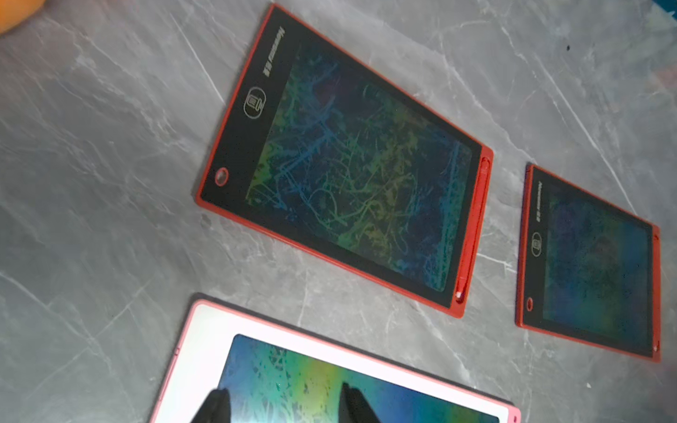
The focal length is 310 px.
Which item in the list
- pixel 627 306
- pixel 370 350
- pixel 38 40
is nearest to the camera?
pixel 38 40

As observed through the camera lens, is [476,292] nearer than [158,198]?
No

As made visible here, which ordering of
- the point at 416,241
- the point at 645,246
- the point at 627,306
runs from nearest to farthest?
the point at 416,241, the point at 627,306, the point at 645,246

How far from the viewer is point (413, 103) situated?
272mm

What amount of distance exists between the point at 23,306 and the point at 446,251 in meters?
0.276

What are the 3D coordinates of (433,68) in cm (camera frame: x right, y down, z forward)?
(8.0, -11.5, 29.1)

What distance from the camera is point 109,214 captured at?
15.8cm

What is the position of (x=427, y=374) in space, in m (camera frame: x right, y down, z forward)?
(0.066, 0.116, 0.244)

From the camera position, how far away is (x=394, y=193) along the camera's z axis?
0.820 ft

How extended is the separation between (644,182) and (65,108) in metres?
0.577

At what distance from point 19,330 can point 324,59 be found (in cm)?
24.1

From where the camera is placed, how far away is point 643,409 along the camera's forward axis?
0.360 m

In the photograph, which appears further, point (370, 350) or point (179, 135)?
point (370, 350)

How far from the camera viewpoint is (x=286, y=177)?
0.210 m

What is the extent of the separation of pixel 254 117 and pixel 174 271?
0.105 metres

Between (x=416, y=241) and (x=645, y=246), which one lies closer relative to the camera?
(x=416, y=241)

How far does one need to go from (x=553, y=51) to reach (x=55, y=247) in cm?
47.7

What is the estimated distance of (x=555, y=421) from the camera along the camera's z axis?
29.8 centimetres

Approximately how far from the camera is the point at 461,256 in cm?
27.2

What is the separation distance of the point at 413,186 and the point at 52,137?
0.783 ft

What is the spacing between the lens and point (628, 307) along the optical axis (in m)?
0.373

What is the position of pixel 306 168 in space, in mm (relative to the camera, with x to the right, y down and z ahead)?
(-24, -27, 217)

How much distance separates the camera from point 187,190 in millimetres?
180
